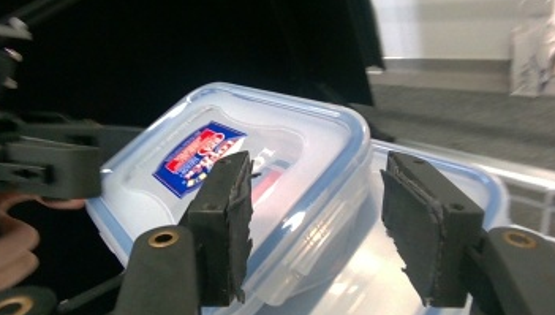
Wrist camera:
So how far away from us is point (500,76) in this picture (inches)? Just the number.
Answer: 58.5
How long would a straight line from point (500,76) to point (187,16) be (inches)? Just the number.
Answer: 52.5
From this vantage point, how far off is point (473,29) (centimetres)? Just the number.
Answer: 147.6
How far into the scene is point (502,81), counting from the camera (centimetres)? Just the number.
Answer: 146.4
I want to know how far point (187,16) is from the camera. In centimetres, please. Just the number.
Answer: 113.4
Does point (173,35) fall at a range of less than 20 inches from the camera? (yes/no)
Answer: No
